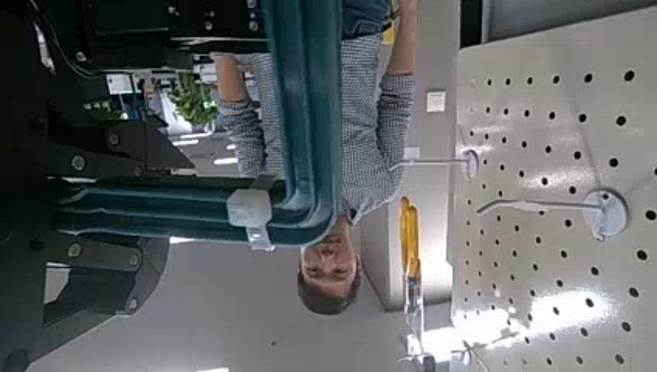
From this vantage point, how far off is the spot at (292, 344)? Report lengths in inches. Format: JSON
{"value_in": 99.7}
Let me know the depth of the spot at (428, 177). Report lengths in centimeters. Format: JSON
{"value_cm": 234.0}
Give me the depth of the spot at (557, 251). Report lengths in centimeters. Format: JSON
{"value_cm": 29.4}
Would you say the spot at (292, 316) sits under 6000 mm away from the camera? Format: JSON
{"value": true}
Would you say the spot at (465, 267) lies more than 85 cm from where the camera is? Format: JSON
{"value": false}
